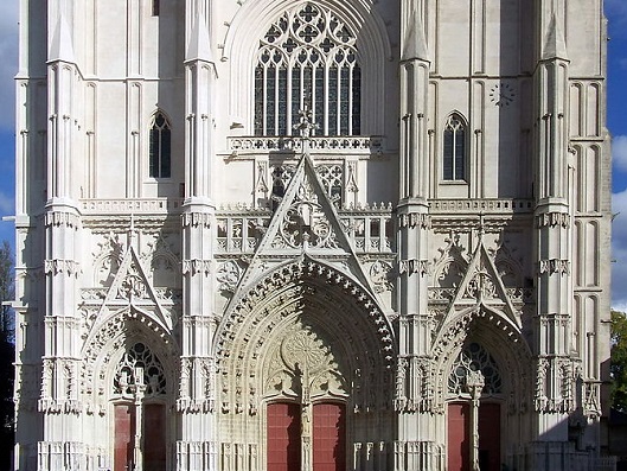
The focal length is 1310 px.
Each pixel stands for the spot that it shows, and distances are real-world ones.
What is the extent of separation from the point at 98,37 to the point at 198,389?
11463mm

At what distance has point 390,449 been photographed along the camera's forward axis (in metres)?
37.8

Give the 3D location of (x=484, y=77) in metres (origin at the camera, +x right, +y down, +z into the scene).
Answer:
(5.21, -4.81, 40.09)

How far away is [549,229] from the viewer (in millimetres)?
37916

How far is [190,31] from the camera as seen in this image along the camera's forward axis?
39.4 metres

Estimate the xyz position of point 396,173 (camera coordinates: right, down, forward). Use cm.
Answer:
(251, -186, 3970)

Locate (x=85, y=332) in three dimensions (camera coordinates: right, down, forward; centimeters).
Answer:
(-671, 286, 3862)

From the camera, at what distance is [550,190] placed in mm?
38072

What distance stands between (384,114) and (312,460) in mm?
10748

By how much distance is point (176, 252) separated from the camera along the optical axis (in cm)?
3923

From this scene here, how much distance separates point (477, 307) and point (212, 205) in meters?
8.29

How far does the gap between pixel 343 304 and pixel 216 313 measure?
3812 mm

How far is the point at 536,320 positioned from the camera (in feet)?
124

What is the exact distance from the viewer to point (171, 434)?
1521 inches

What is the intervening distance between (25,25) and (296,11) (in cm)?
843

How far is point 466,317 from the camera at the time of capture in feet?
126

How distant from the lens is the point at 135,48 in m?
40.5

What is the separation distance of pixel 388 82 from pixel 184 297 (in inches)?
361
